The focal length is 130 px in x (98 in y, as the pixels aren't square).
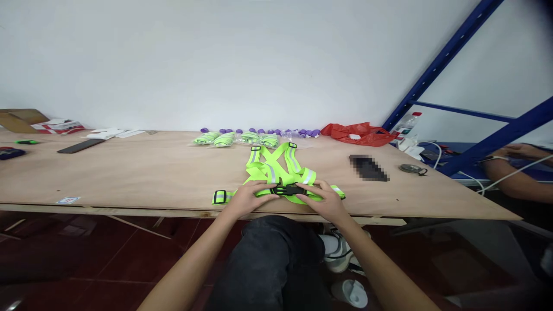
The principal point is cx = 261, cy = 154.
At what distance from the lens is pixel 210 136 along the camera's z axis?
2.246ft

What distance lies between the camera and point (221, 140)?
0.654 meters

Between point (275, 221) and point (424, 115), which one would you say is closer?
point (275, 221)

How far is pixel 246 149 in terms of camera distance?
636 millimetres

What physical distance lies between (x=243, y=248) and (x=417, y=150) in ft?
2.918

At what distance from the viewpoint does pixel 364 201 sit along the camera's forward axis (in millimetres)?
386

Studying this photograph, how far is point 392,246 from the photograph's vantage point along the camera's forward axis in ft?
3.404

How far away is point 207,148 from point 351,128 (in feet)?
2.604

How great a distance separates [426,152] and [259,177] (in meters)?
0.947

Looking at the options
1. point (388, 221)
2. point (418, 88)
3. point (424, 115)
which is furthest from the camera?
point (424, 115)

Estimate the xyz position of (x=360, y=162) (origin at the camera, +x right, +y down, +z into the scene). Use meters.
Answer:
(0.366, 0.038, 0.495)

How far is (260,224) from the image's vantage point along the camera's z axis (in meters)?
0.362

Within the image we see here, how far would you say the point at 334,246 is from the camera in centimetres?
53.6

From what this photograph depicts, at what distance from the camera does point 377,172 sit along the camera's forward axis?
47.2 cm

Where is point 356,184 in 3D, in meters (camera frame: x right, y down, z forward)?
(0.316, 0.134, 0.444)

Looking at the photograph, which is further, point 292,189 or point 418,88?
point 418,88

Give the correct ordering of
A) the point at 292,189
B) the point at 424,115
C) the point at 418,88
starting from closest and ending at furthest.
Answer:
1. the point at 292,189
2. the point at 418,88
3. the point at 424,115

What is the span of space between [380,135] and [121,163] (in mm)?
1212

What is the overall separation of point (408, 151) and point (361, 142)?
196 millimetres

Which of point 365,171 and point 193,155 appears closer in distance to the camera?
point 365,171

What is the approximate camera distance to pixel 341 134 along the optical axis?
0.711m

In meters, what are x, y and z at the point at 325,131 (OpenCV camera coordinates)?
(0.367, -0.173, 0.767)

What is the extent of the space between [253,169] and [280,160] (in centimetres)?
15.1
